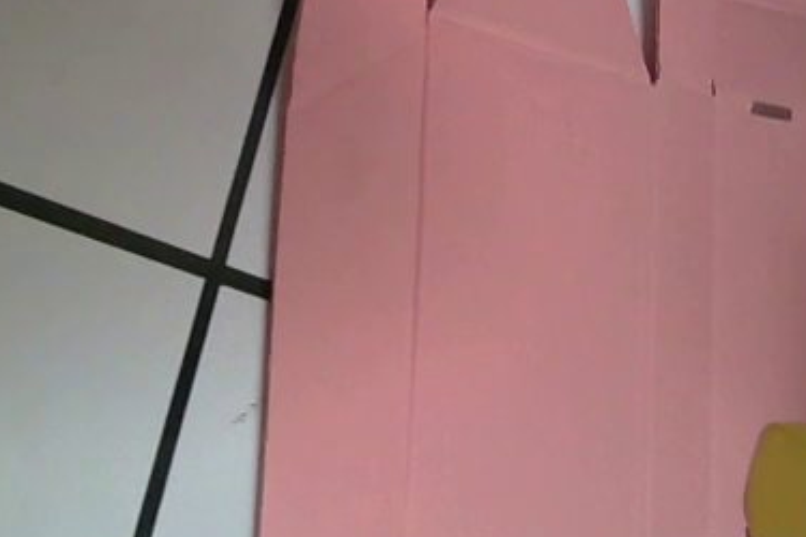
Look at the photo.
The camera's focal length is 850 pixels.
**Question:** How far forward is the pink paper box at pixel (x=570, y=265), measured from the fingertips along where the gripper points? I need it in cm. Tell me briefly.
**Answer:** Looks like 13.5 cm.

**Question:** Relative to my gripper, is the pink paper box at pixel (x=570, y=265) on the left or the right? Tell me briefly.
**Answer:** Going by the photo, right.

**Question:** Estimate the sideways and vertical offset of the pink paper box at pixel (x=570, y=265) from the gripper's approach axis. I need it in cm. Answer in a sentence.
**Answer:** Move 7.1 cm right and 6.4 cm down.

